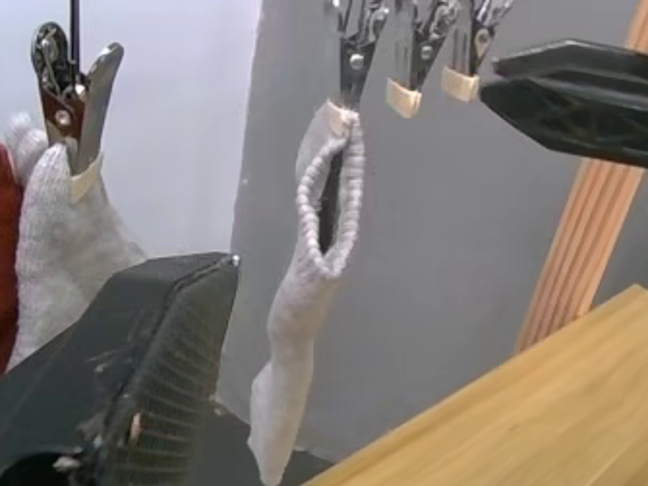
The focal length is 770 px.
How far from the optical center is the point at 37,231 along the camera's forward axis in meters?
0.242

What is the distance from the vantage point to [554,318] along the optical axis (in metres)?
0.627

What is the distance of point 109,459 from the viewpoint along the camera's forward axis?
0.064 meters

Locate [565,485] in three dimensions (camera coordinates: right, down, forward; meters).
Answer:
(0.132, 0.134, 0.408)

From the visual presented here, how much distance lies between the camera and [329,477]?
0.402 meters

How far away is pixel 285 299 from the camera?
293 mm

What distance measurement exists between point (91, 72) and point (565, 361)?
39.3 cm

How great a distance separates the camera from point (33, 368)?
72 millimetres

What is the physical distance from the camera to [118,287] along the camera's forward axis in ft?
0.276

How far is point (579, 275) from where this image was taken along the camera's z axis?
0.599 metres

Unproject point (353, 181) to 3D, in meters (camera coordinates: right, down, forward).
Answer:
(0.010, -0.021, 0.269)

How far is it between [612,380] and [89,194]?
0.386m

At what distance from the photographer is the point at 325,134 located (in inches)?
10.66

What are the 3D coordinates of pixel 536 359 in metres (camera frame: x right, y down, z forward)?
(0.146, 0.081, 0.520)

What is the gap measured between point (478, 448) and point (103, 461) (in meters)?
0.394
